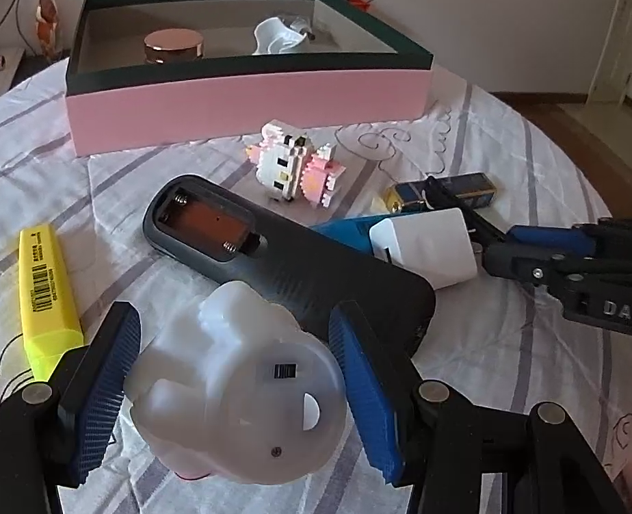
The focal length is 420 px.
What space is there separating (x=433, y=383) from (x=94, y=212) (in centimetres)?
19.9

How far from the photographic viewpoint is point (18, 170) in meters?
0.219

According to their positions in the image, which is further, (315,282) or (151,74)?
(151,74)

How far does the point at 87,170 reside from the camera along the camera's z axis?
0.763 feet

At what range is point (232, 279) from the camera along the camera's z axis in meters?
0.190

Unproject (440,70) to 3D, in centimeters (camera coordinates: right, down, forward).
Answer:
(14.9, -20.2, 43.2)

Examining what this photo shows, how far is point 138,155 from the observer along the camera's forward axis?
252mm

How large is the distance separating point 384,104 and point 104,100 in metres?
0.210

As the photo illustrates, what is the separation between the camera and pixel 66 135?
25.3 cm

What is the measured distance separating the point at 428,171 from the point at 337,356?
210 mm

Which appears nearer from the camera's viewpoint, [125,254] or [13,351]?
[13,351]

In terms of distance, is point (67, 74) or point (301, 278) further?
point (67, 74)

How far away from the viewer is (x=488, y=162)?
31.2 centimetres

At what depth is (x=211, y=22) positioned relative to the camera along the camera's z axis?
414 millimetres

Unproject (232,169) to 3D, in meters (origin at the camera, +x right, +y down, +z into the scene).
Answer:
(-0.052, -0.055, 0.257)

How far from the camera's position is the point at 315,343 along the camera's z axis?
0.344 feet

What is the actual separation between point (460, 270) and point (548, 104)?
2897mm

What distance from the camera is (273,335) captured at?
3.85 inches

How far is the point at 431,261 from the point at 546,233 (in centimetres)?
8.4

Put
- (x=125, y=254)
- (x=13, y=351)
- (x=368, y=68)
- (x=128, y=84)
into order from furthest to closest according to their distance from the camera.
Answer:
(x=368, y=68) → (x=128, y=84) → (x=125, y=254) → (x=13, y=351)

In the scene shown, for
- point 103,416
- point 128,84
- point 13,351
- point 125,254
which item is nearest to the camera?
point 103,416

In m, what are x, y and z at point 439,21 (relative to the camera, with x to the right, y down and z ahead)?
(0.599, -1.005, 1.617)

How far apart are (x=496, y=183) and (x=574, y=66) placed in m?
2.912
